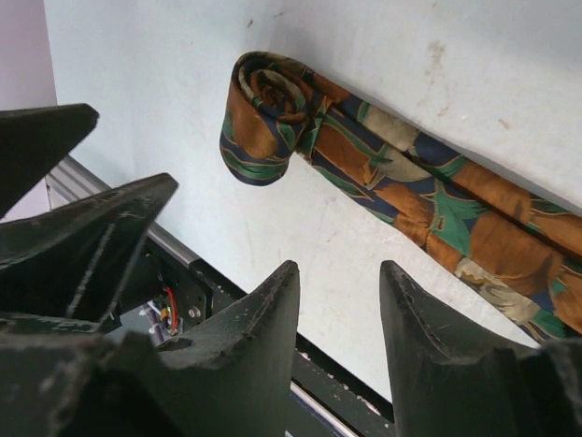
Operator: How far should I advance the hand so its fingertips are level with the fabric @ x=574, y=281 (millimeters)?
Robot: 28 millimeters along the approach axis.
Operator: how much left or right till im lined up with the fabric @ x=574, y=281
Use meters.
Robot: 0.124 meters to the right to line up with the fabric @ x=574, y=281.
